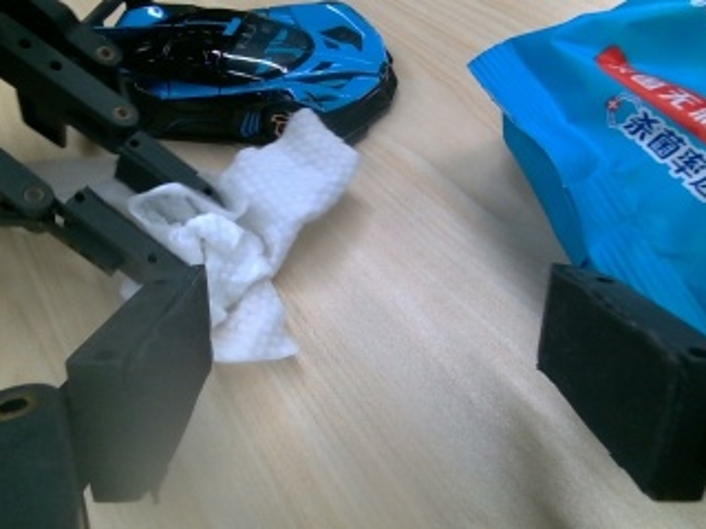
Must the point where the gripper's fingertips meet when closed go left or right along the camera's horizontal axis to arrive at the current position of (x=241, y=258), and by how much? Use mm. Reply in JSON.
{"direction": "left", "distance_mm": 37}

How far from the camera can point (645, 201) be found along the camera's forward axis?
110 millimetres

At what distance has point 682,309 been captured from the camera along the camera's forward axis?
98 millimetres

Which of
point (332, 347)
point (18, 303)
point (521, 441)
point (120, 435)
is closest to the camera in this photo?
point (120, 435)

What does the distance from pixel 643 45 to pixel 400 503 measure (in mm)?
128

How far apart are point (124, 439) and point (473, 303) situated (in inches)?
4.29

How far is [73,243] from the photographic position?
14.1 cm

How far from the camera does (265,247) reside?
0.486 ft

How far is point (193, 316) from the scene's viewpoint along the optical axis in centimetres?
8.3

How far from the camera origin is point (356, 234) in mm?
168

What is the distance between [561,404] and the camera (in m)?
0.127

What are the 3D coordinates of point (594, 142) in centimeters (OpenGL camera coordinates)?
(6.0, 3.0, -12.0)

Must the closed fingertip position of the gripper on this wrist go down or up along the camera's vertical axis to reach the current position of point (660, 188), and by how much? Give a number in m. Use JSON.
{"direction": "up", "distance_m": 0.023}

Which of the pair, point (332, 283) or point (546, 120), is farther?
point (332, 283)

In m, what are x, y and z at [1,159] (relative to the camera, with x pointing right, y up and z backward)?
(-0.098, 0.029, -0.129)

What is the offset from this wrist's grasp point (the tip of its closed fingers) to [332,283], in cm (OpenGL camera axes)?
(-1.1, 0.0, -4.6)

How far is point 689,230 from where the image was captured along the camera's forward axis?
10.2 centimetres

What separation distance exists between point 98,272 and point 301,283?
8.1 centimetres

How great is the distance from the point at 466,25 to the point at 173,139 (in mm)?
144

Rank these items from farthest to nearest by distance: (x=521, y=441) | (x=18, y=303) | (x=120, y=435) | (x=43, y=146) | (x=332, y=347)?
(x=43, y=146), (x=18, y=303), (x=332, y=347), (x=521, y=441), (x=120, y=435)

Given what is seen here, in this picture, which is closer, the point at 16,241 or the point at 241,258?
the point at 241,258

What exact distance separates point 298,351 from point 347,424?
2.7 cm

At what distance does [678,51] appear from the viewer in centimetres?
11.8

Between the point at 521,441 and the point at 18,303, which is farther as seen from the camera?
the point at 18,303

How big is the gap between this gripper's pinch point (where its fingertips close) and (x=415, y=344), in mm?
37

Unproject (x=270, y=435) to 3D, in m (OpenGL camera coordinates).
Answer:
(-0.023, -0.048, -0.135)

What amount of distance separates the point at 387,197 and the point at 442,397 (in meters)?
0.075
